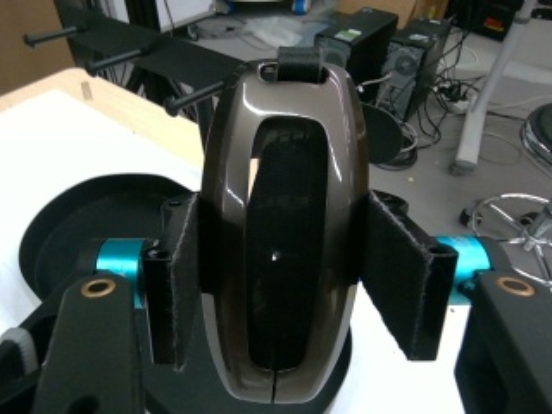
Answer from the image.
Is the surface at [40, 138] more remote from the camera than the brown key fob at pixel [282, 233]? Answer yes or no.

yes

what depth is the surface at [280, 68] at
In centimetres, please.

9.5

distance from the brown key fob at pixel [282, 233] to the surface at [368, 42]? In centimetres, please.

153.6

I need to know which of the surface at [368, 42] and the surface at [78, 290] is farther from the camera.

surface at [368, 42]

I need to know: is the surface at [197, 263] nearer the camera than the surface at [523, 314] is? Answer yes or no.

no

